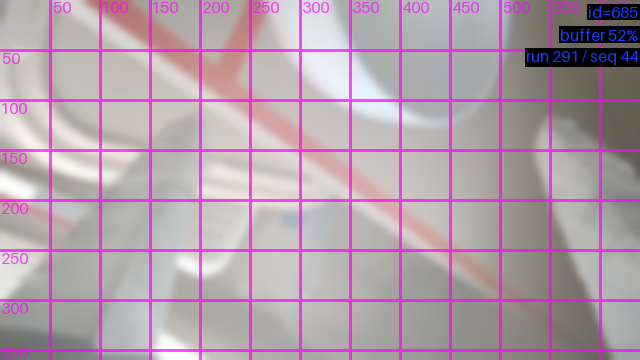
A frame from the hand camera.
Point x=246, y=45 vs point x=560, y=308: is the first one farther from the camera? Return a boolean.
false
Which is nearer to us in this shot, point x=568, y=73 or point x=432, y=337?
point x=568, y=73
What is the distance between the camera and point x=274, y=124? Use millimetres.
Somewhere near 190 millimeters.
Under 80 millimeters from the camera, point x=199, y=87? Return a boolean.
false
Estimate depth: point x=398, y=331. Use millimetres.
566 millimeters from the camera.
